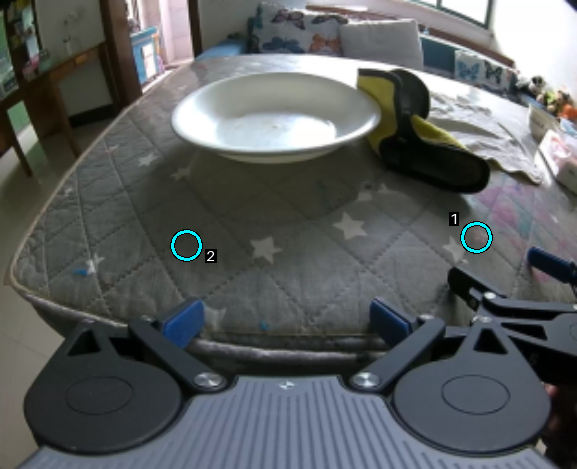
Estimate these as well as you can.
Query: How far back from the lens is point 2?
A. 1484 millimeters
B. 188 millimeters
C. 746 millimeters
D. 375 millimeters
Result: B.
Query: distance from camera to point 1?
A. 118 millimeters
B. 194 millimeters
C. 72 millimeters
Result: B.
